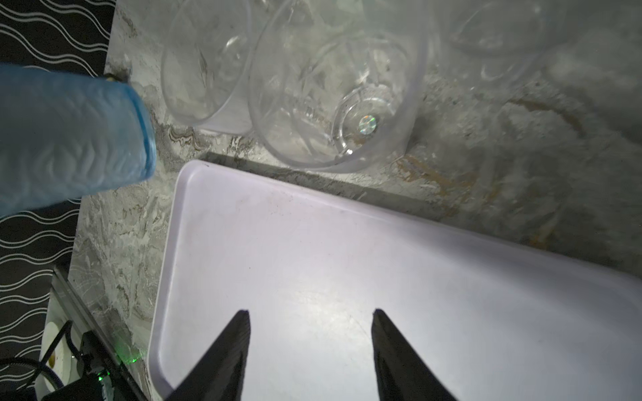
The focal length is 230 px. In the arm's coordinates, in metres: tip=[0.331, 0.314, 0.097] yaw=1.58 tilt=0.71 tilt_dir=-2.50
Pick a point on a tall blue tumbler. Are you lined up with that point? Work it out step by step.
Tall blue tumbler: pixel (79, 144)
Going straight down, the gripper lands at: (363, 278)
Gap right in the image ≈ -0.131 m
Gap up in the image ≈ 0.079 m
Image right, in the arm's axes = (cos(yaw), sin(yaw)) = (cos(1.58), sin(1.58)) = (-0.009, 1.000)
Image up, in the arm's axes = (-sin(yaw), cos(yaw)) = (-1.000, -0.009)
Move = gap right × image right + gap up × image up = -0.131 × (-0.009, 1.000) + 0.079 × (-1.000, -0.009) = (-0.078, -0.132) m
Target = tip + move = (0.331, 0.314) + (-0.078, -0.132) = (0.253, 0.182) m
Distance to move = √((-0.078)² + (-0.132)²) = 0.153 m
Lined up (within 0.02 m)? 0.153 ≥ 0.02, so no
